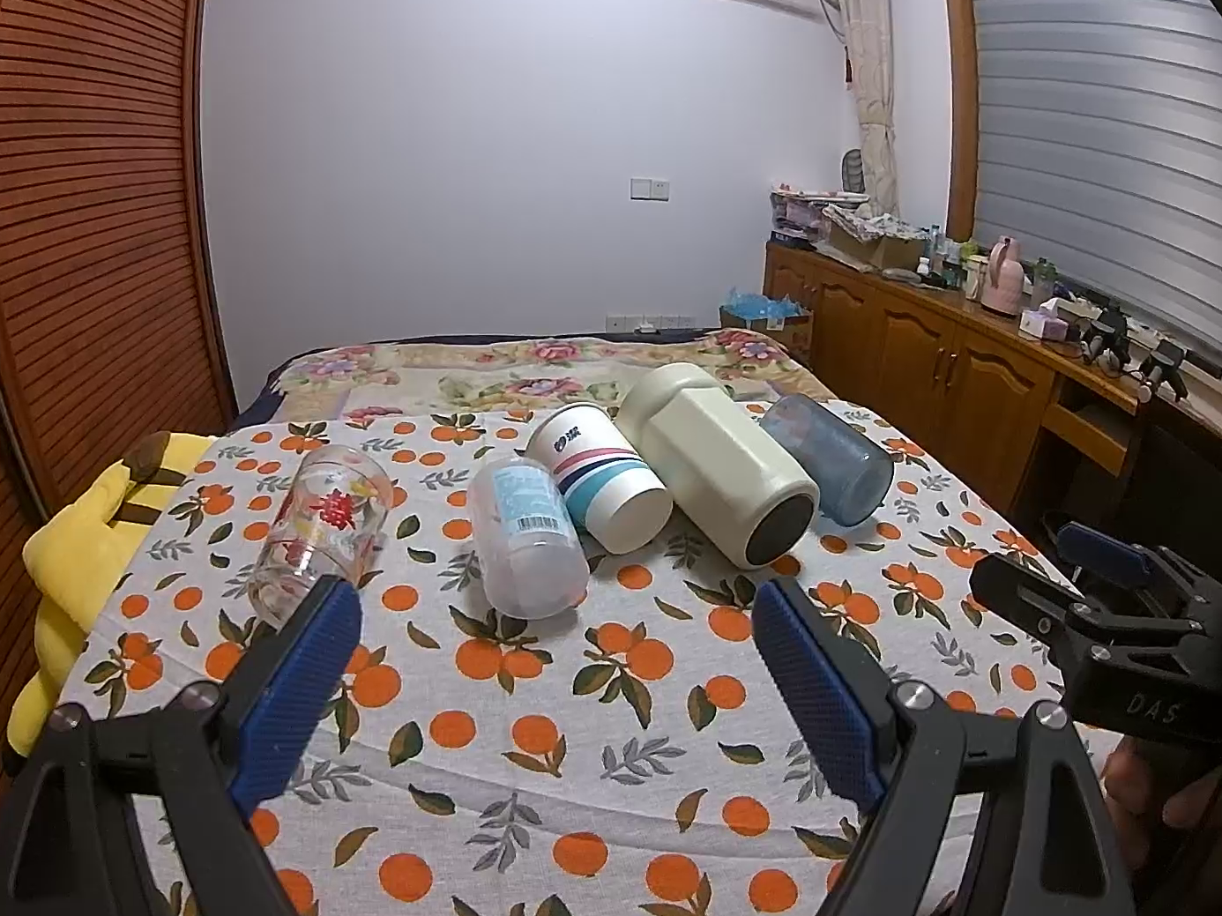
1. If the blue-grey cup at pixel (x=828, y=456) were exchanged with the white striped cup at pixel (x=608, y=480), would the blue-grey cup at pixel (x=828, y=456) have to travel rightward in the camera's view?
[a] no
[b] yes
[a]
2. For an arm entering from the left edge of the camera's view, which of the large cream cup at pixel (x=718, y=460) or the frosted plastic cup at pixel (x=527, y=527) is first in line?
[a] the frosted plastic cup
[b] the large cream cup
[a]
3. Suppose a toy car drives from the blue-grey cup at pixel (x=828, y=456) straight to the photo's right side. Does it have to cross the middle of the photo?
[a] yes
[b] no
[b]
